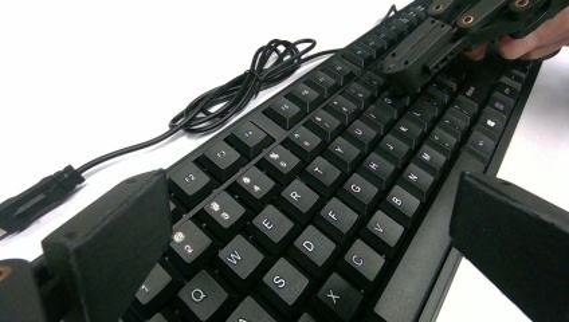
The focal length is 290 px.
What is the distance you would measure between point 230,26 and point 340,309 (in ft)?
0.769

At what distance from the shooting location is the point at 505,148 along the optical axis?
17.9 cm

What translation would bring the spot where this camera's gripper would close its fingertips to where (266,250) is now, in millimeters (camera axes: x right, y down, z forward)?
(-18, 30, 6)

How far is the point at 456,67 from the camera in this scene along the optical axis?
0.219 m

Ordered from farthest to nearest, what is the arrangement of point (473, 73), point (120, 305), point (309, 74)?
point (473, 73), point (309, 74), point (120, 305)

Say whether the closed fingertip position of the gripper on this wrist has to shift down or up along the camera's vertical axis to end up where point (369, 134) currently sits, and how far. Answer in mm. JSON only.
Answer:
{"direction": "up", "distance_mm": 21}

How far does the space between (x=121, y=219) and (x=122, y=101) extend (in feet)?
0.467

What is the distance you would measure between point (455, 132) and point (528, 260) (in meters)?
0.127

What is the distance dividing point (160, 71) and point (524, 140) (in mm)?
262

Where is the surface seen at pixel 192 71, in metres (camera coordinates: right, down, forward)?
(-0.065, -0.063, 0.207)

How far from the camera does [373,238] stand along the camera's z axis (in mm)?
127

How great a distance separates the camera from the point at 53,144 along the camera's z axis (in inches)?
6.13

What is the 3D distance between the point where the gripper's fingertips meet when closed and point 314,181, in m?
0.028

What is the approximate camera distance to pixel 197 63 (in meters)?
0.214

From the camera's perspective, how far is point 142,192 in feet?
0.239

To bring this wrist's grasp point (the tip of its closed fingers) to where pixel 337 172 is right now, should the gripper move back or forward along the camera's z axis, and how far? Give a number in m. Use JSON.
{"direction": "forward", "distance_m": 0.030}

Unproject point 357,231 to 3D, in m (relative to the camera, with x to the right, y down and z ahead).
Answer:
(0.034, 0.032, 0.131)

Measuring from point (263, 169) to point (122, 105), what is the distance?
0.344 feet

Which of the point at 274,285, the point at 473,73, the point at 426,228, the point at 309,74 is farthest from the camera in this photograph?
the point at 473,73

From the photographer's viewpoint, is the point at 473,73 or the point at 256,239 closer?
the point at 256,239

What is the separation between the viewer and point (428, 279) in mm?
118

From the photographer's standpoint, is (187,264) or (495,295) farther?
(495,295)

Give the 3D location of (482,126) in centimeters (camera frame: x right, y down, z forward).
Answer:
(12.5, -2.1, 18.1)

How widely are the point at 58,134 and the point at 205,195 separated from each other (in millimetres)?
100

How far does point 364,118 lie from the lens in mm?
169

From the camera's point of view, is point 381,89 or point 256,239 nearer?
point 256,239

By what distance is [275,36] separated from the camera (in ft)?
0.818
